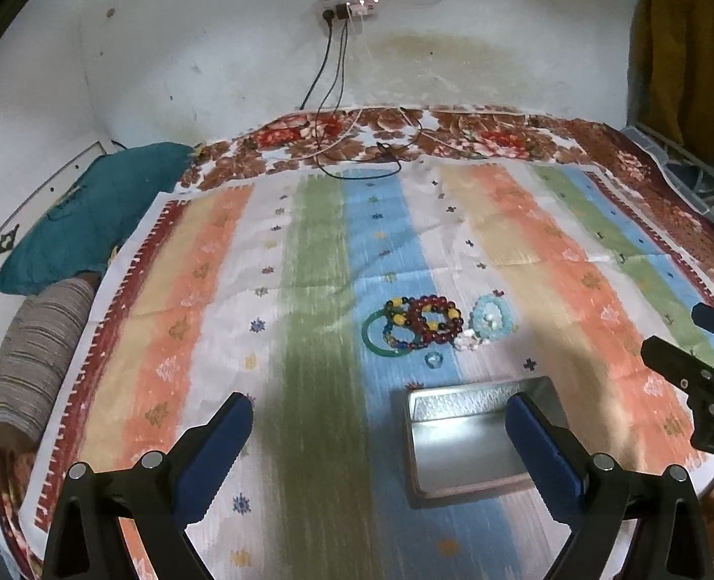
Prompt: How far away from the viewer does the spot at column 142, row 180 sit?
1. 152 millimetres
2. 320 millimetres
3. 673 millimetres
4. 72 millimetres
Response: 3. 673 millimetres

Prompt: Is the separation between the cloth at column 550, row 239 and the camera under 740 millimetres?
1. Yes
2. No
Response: 1. Yes

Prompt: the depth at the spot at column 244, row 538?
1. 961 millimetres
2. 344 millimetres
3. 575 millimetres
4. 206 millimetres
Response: 4. 206 millimetres

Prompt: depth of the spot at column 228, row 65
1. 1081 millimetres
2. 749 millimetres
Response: 2. 749 millimetres

